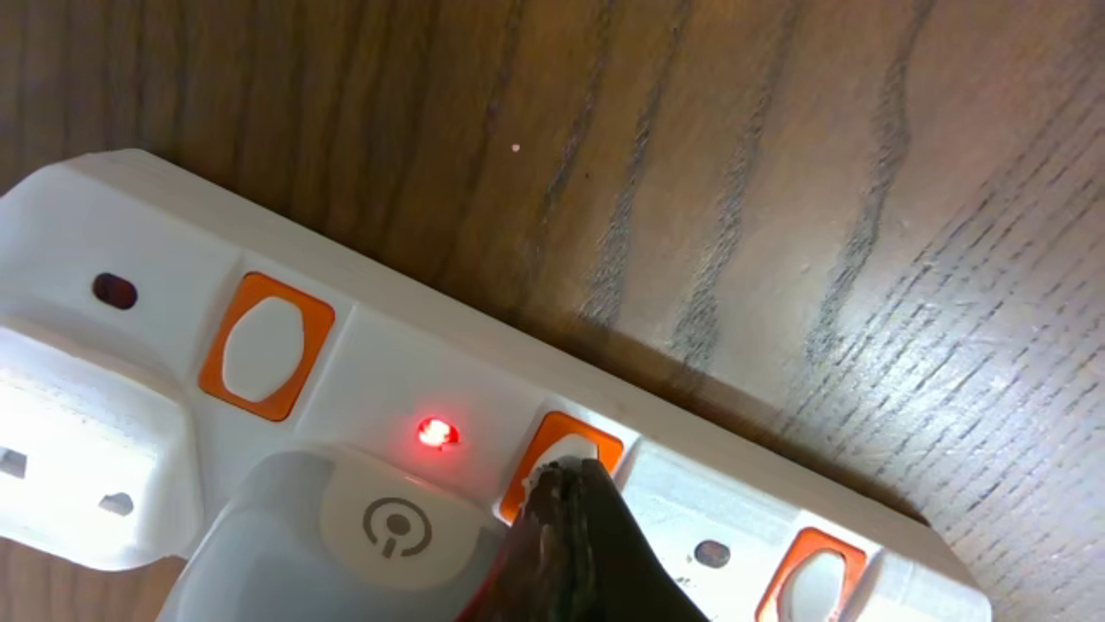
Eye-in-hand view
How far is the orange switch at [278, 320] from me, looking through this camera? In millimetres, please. 89 millimetres.
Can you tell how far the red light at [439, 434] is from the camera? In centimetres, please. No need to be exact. 9 centimetres.
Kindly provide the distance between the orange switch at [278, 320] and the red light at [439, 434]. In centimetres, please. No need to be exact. 3 centimetres.
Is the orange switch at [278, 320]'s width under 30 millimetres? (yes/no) Yes.
